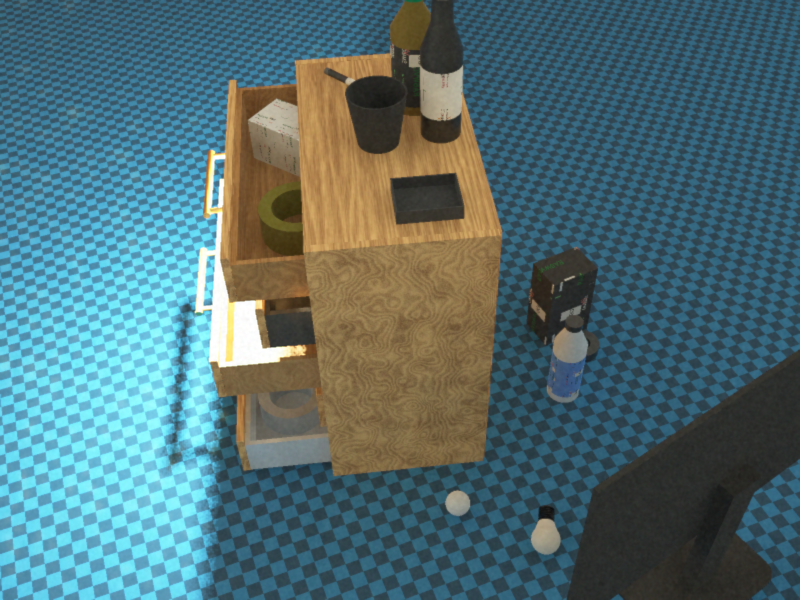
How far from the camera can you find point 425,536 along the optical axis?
56.09 inches

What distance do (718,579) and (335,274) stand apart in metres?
0.752

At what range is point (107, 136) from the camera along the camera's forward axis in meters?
2.222

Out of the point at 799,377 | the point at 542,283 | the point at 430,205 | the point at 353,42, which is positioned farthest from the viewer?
the point at 353,42

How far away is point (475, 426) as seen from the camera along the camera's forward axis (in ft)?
4.759

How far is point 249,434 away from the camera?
4.828ft

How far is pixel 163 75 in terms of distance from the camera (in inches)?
95.20

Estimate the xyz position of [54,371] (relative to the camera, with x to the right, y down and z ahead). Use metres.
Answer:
(-0.654, 0.135, 1.685)

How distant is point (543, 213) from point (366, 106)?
0.775 meters

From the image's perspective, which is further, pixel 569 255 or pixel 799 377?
pixel 569 255

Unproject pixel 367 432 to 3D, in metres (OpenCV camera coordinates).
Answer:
(-0.052, 0.213, 1.431)

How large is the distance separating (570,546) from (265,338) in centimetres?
58.5

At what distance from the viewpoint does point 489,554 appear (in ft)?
4.594

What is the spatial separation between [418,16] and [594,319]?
750mm

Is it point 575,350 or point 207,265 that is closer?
point 575,350

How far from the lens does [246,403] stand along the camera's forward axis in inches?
59.73

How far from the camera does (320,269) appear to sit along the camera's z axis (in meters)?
1.167
